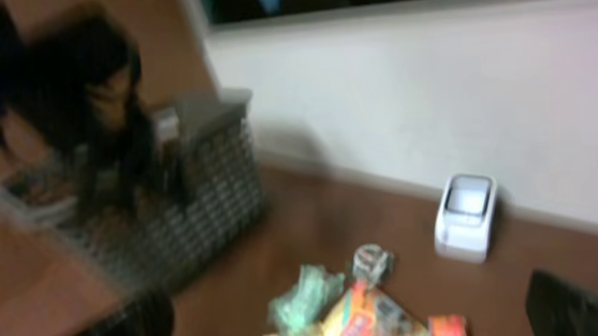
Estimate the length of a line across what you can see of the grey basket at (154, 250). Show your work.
Real size ≈ 36.7 cm
Edge pixels: (106, 274), (248, 126)
Size in the image = √((248 - 106)² + (274 - 126)²) = 205 px
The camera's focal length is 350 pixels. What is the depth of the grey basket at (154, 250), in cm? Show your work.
Depth = focal length × real size / size in the image = 350 × 36.7 / 205 = 62.7 cm
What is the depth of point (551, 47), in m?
0.50
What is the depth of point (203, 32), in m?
1.03
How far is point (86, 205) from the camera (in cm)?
41.3
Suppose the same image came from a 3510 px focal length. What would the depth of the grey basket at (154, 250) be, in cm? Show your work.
Depth = focal length × real size / size in the image = 3510 × 36.7 / 205 = 628.4 cm
